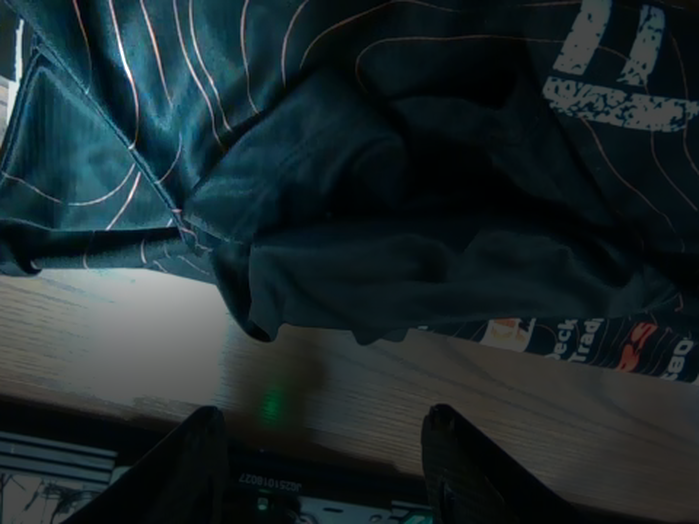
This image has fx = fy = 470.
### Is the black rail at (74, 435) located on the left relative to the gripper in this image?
Yes.

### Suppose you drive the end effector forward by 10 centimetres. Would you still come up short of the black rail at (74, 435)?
Yes.

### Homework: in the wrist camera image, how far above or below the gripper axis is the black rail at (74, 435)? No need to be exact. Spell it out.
Sixteen centimetres down.

